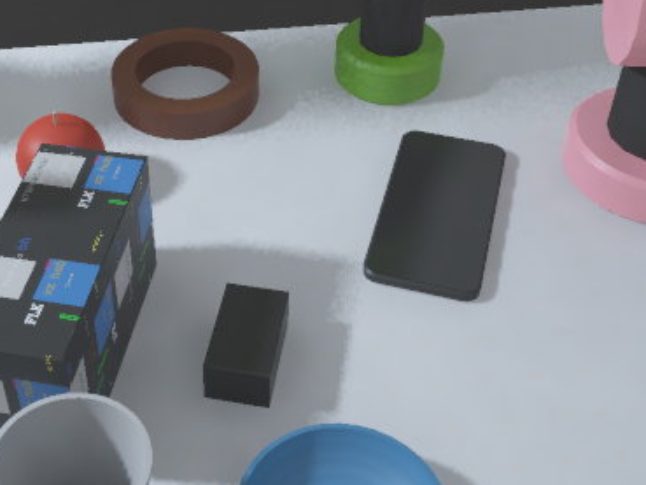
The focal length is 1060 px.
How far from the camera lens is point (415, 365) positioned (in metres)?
0.634

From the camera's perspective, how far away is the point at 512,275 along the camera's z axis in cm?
69.0

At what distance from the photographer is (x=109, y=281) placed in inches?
22.38

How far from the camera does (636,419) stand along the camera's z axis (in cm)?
61.6

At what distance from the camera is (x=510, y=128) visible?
2.616 feet

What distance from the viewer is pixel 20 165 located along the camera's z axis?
692 mm

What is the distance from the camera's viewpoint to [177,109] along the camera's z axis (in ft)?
2.491

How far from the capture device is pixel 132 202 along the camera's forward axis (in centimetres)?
59.4

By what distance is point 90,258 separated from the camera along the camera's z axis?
0.553 meters
